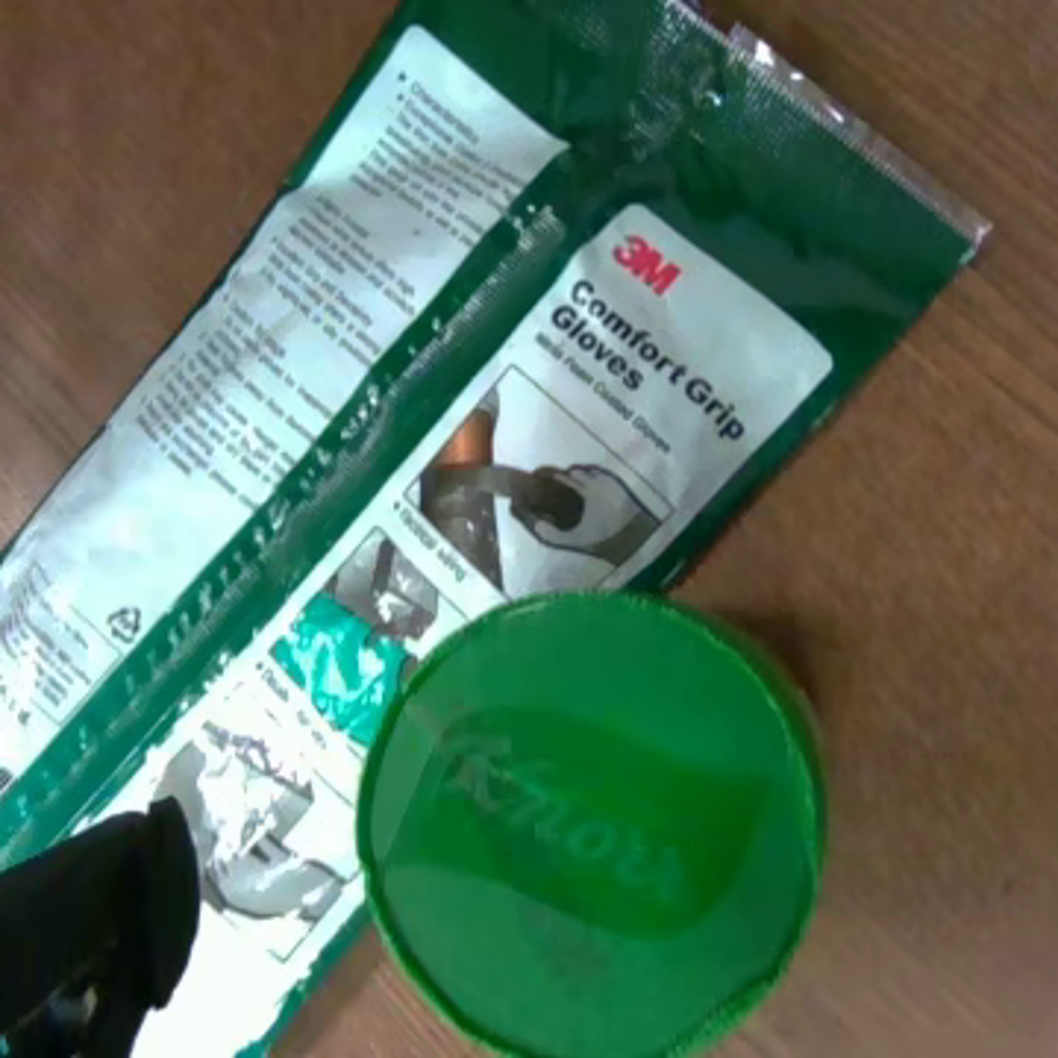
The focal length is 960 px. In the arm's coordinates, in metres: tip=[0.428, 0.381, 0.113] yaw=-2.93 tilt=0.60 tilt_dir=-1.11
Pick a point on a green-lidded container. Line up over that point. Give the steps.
Green-lidded container: at (589, 797)
Going straight down, the gripper lands at: (685, 826)
Offset right in the picture ≈ -0.013 m
Offset up in the picture ≈ 0.004 m
Picture right, in the arm's axes = (cos(yaw), sin(yaw)) = (cos(-2.93), sin(-2.93)) = (-0.978, -0.210)
Picture up, in the arm's axes = (-sin(yaw), cos(yaw)) = (0.210, -0.978)
Move = offset right × picture right + offset up × picture up = -0.013 × (-0.978, -0.210) + 0.004 × (0.210, -0.978) = (0.014, -0.001) m
Goal = tip + move = (0.428, 0.381) + (0.014, -0.001) = (0.442, 0.380) m
Length of the move = √(0.014² + (-0.001)²) = 0.014 m
Already lined up (within 0.02 m)? 0.014 < 0.02, so yes
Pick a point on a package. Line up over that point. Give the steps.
Package: at (589, 263)
Going straight down, the gripper lands at: (685, 826)
Offset right in the picture ≈ -0.030 m
Offset up in the picture ≈ 0.112 m
Picture right, in the arm's axes = (cos(yaw), sin(yaw)) = (cos(-2.93), sin(-2.93)) = (-0.978, -0.210)
Picture up, in the arm's axes = (-sin(yaw), cos(yaw)) = (0.210, -0.978)
Move = offset right × picture right + offset up × picture up = -0.030 × (-0.978, -0.210) + 0.112 × (0.210, -0.978) = (0.053, -0.103) m
Goal = tip + move = (0.428, 0.381) + (0.053, -0.103) = (0.481, 0.278) m
Length of the move = √(0.053² + (-0.103)²) = 0.116 m
Already lined up (within 0.02 m)? 0.116 ≥ 0.02, so no
